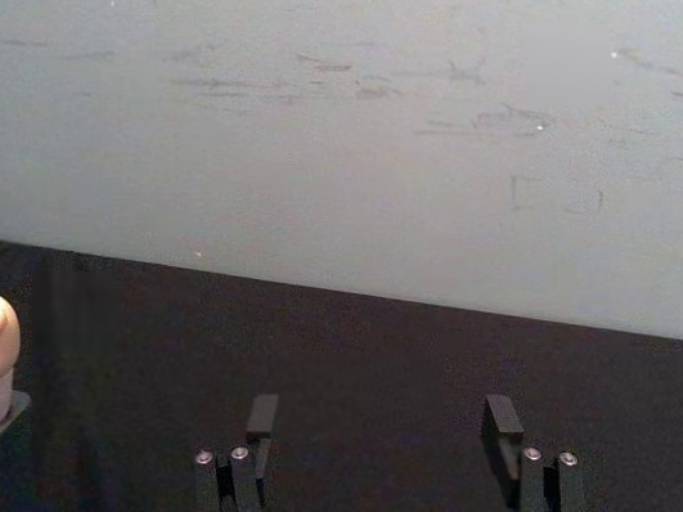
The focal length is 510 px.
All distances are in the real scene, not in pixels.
How far does the spot at (668, 58) sit from the spot at (620, 470)? Roughly is fine. Write numbers in words.
Twenty-six centimetres.
How far does the spot at (319, 461) sit from the spot at (211, 113)? Roughly is fine. Write numbers in words.
Twenty-six centimetres.
How far does the spot at (582, 46) sit from the spot at (551, 10)? Roughly is fine. Write numbers in words.
Three centimetres.
Estimate how far from the lens the spot at (319, 461) is. Roughly is fine. Write numbers in words.
Twenty-eight centimetres.
camera to the spot at (638, 373) distance pls
Roughly is fine. Write numbers in words.
Thirty-five centimetres.
Camera distance of the spot at (551, 10)? Roughly is fine. Write numbers in words.
Thirty-one centimetres.
